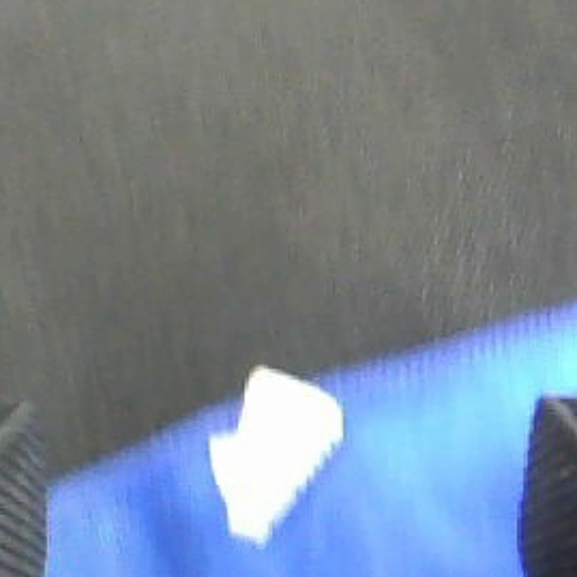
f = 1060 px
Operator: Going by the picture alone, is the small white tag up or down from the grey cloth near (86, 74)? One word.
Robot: down
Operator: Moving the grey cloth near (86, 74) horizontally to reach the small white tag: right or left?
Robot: right
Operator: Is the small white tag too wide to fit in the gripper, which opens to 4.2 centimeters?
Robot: no
